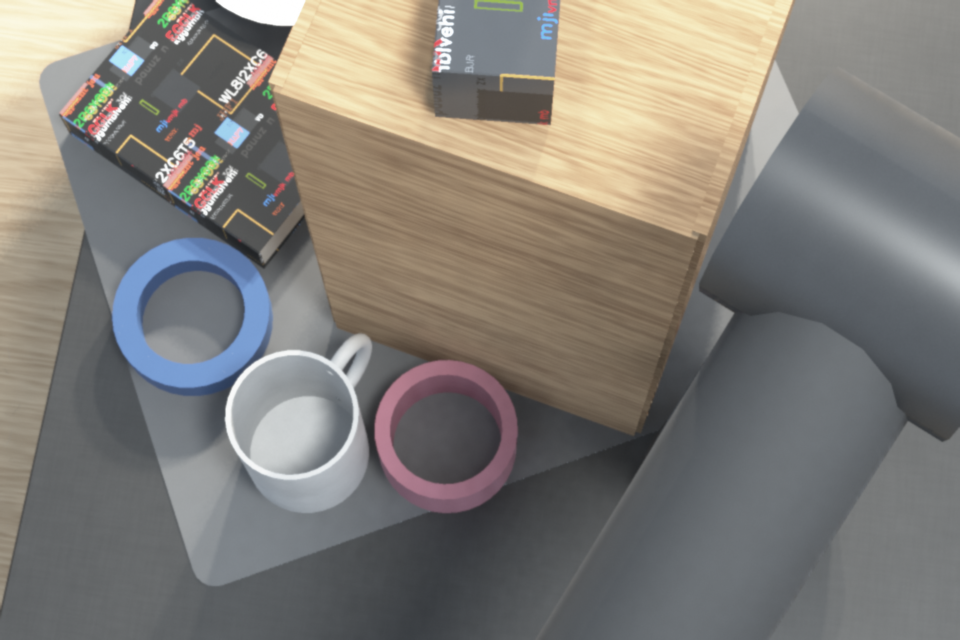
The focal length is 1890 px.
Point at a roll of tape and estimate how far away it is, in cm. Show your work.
Location: (171, 266)
Opposite edges: (136, 371), (248, 260)
Size in the image = sqrt((248 - 136)^2 + (371 - 260)^2) = 158 px
Physical size: about 11.1 cm
Distance from the camera = focal length * physical size / size in the image = 1890 * 11.1 / 158 = 132.8 cm
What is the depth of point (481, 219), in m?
1.01
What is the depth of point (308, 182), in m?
1.06
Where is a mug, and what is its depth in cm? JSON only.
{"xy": [302, 426], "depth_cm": 131.8}
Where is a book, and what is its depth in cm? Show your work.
Location: (194, 126)
Opposite edges: (160, 196), (261, 51)
Size in the image = sqrt((261 - 160)^2 + (196 - 51)^2) = 177 px
Physical size: about 12.8 cm
Distance from the camera = focal length * physical size / size in the image = 1890 * 12.8 / 177 = 136.7 cm
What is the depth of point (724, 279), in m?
0.73
